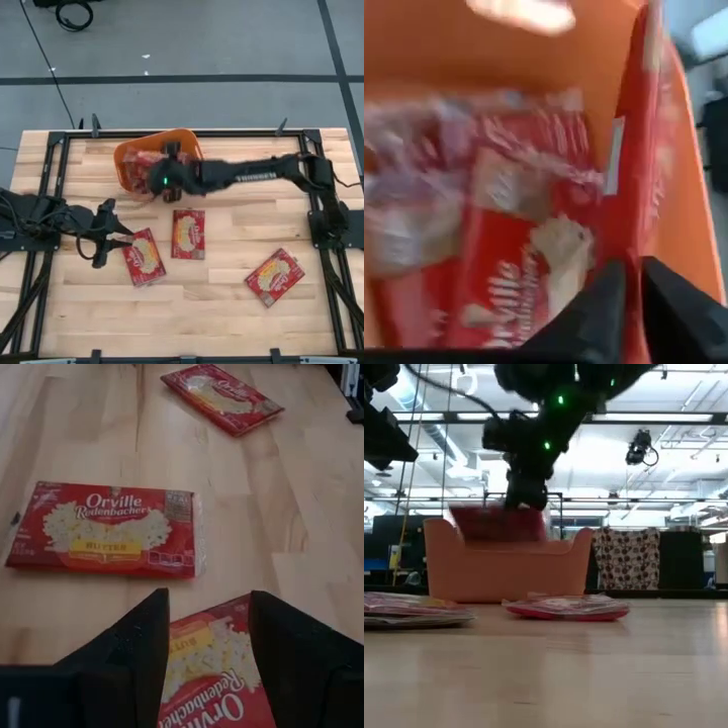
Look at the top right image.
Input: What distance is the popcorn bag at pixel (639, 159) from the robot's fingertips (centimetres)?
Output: 3.2
